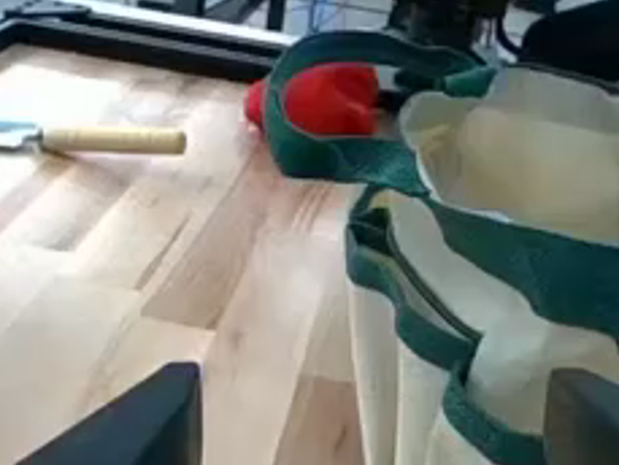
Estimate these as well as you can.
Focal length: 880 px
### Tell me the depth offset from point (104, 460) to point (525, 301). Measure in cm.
13.2

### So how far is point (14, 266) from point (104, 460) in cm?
40.6

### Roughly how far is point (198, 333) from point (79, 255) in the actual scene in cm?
9.5

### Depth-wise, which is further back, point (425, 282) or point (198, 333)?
point (198, 333)

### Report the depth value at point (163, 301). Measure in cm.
44.5

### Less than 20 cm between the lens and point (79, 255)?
No.

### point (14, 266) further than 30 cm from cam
Yes.

